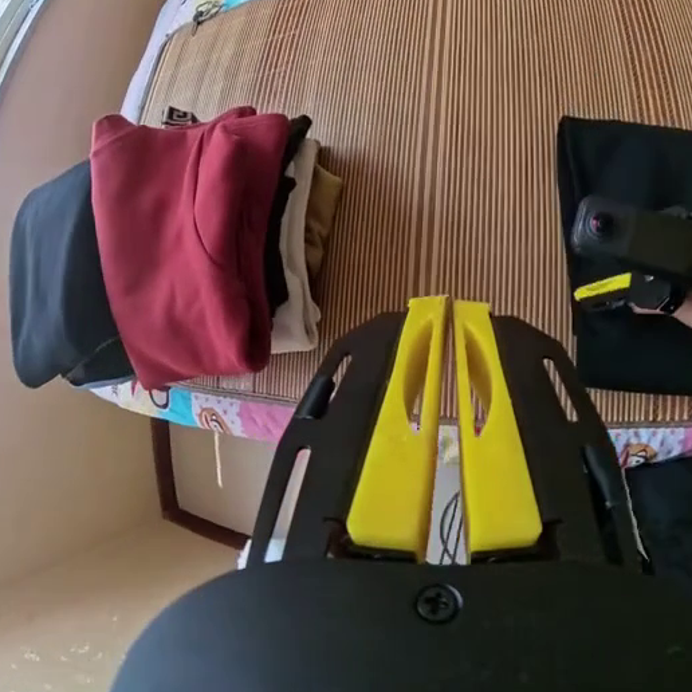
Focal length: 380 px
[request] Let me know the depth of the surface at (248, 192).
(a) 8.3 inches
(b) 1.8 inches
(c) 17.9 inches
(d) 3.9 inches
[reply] (c) 17.9 inches
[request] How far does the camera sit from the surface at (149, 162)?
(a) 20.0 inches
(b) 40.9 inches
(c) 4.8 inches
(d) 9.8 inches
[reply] (a) 20.0 inches
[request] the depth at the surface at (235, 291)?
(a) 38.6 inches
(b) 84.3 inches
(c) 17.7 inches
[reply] (c) 17.7 inches
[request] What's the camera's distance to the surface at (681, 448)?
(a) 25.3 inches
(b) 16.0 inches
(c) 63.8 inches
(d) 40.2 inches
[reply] (b) 16.0 inches
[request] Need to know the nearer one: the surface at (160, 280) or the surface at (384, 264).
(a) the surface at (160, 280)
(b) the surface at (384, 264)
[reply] (a) the surface at (160, 280)
